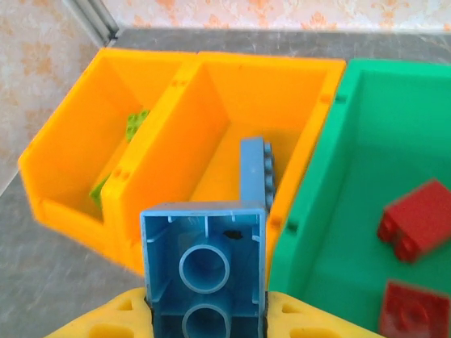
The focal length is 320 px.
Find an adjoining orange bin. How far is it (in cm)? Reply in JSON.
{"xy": [79, 145], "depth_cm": 31.6}
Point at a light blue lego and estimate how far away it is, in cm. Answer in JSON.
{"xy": [198, 274], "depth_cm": 8.7}
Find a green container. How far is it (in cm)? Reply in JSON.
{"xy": [395, 133], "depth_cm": 22.7}
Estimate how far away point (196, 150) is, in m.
0.279
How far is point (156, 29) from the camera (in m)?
0.453
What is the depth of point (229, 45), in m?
0.381
